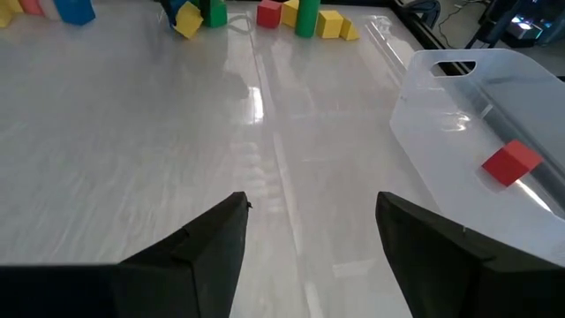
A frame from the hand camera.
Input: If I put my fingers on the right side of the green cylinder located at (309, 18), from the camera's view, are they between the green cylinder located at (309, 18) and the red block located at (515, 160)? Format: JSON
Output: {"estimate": "yes"}
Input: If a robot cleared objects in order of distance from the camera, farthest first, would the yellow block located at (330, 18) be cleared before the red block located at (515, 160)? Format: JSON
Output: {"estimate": "yes"}
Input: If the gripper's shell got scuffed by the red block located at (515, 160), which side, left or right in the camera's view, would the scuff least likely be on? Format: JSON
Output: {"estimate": "left"}
